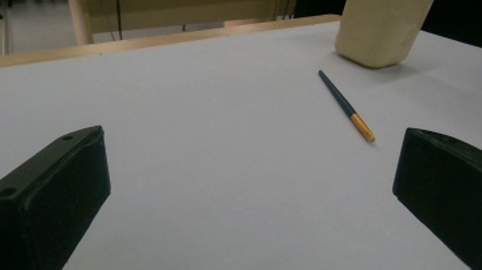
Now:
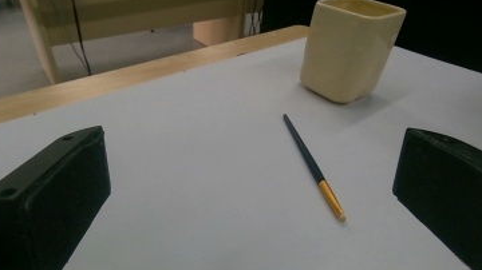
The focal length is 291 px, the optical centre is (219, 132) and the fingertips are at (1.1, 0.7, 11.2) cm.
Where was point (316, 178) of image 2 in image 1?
[348, 113]
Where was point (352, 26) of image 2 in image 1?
out of view
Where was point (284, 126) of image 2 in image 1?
[319, 78]
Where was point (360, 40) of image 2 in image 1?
[396, 4]
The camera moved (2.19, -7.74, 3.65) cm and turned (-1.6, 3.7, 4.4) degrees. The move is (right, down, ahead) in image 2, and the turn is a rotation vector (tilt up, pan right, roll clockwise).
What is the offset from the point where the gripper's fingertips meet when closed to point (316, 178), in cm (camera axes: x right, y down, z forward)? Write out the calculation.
Same point in image 1: (348, 113)
Lens distortion: small
With the camera's turn undone = (348, 113) rotated by (1.6, -3.7, -4.4) degrees = (324, 97)
Shift in y = 97 − 178 = -81 px
Pixels from centre = 97 − 132 = -35 px
Depth = (focal length × move down − pixels from centre × move ahead) ÷ shift = (291 × (-7.74) − (-35) × 3.65) ÷ (-81) = (-2252.34 − (-127.75)) ÷ (-81) = -2124.59 ÷ (-81) = 26.2 cm
Right of the camera = (x − centre x) × depth ÷ focal length = (316 − 219) × 26.2 ÷ 291 = 8.7 cm
Down from the camera = (y − centre y) × depth ÷ focal length = (178 − 132) × 26.2 ÷ 291 = 4.1 cm
Offset = (right, down, depth) − fingertips = (8.7, 4.1, 26.2) − (1.1, 0.7, 11.2) = (7.6, 3.4, 15.0) cm
Would the fingertips close on that exact spot? no
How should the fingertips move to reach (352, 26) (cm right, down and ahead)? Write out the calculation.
Same point in image 1: out of view, so can't triangulate
Depth ≈ 30.9 cm
Right of the camera ≈ 14.3 cm
Down from the camera ≈ -11.5 cm
Offset = (right, down, depth) − fingertips = (14.3, -11.5, 30.9) − (1.1, 0.7, 11.2) = (13.2, -12.2, 19.7) cm
Would the fingertips close on that exact spot? no
